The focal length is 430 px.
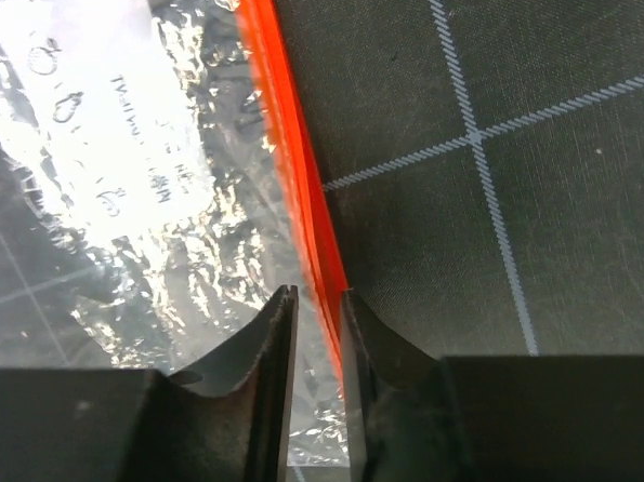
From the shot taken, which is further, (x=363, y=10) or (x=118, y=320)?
(x=118, y=320)

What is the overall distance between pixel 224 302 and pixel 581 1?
0.152m

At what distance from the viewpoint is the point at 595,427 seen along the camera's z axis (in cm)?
3.1

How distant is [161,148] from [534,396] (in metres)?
0.154

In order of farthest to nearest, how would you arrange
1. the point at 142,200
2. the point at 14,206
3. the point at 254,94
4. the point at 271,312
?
1. the point at 14,206
2. the point at 142,200
3. the point at 254,94
4. the point at 271,312

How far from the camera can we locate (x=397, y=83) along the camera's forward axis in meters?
0.130

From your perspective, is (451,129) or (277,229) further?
(277,229)

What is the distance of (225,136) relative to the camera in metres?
0.149

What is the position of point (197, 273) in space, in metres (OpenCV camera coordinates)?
(-0.050, 0.013, 0.171)

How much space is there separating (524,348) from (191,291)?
128mm

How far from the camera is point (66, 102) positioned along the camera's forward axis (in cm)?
16.4

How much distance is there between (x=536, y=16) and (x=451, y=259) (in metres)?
0.074

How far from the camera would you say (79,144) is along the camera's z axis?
0.169m

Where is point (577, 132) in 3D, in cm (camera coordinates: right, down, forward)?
(7.3, -3.1, 11.9)

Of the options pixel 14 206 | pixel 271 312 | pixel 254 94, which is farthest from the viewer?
pixel 14 206

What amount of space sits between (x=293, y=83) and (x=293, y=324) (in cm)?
7.9

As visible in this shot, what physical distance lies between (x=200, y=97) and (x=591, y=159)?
0.125 meters

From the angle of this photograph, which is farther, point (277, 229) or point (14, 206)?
point (14, 206)

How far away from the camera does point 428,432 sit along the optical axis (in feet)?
0.163

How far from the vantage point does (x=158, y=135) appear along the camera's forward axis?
0.513ft

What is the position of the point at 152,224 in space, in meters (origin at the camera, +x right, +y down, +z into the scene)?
(-0.068, -0.007, 0.170)

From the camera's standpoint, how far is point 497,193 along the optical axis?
13.0 cm

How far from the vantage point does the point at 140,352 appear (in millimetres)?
196
